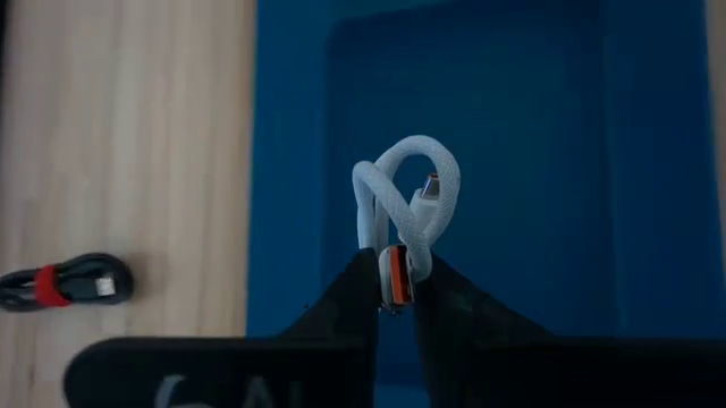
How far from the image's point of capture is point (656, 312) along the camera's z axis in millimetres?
174

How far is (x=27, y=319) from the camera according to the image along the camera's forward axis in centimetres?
28.0

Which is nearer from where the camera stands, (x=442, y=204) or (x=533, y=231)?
(x=442, y=204)

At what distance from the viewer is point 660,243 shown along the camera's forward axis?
177mm

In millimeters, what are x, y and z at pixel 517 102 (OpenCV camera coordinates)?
(83, -57, 200)

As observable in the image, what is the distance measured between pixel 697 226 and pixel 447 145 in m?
0.12

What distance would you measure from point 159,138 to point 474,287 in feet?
0.85

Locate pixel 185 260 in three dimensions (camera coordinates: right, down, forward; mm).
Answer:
(-122, 36, 249)

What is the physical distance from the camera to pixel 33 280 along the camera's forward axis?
0.855 feet

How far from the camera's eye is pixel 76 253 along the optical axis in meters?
0.27

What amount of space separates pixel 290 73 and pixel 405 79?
67 mm

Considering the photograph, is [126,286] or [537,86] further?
[126,286]

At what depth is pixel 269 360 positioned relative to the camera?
0.03 meters

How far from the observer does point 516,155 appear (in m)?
0.20

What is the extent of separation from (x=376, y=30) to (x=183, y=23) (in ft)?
0.48

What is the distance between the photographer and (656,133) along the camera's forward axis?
179mm

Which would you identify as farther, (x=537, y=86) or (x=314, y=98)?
(x=314, y=98)
